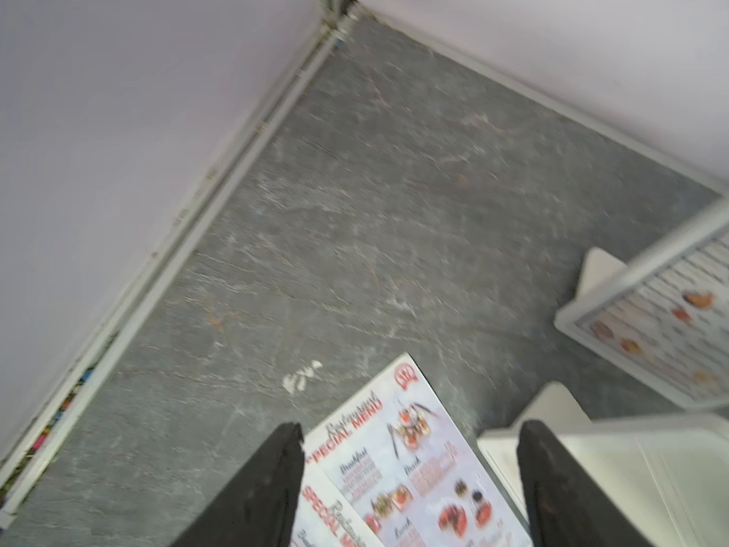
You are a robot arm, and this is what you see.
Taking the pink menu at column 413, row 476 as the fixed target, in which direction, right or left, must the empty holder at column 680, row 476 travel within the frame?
left
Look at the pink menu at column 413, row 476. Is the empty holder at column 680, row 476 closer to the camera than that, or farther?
closer
